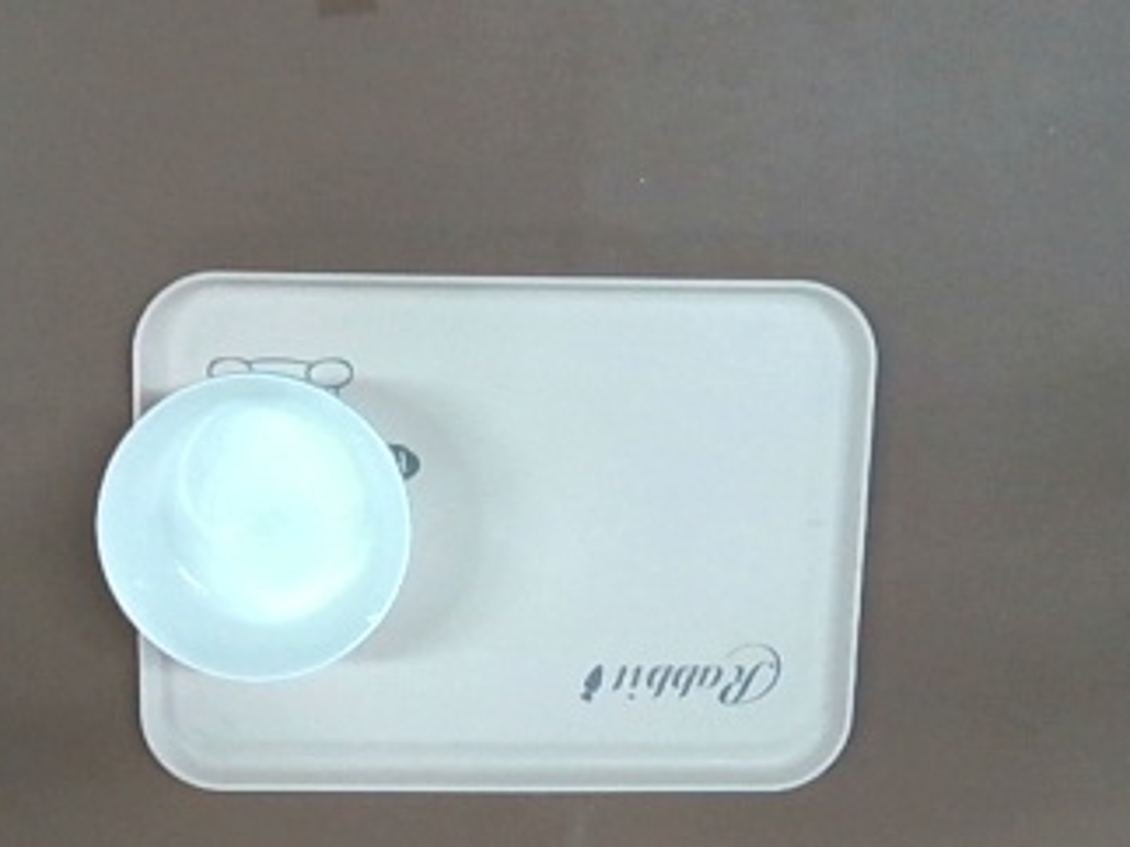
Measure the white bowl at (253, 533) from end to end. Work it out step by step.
Real size ≈ 11.9 cm
Edges: (99, 528), (407, 528)
Size in pixels = 407 - 99 = 308 px
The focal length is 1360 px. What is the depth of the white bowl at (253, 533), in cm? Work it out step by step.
Distance from the camera = focal length * real size / size in pixels = 1360 * 11.9 / 308 = 52.5 cm
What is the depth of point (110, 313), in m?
0.555
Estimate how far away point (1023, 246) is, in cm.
56.2
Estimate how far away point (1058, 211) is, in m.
0.560
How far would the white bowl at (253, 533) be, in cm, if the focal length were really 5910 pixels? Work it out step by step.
Distance from the camera = focal length * real size / size in pixels = 5910 * 11.9 / 308 = 228.3 cm
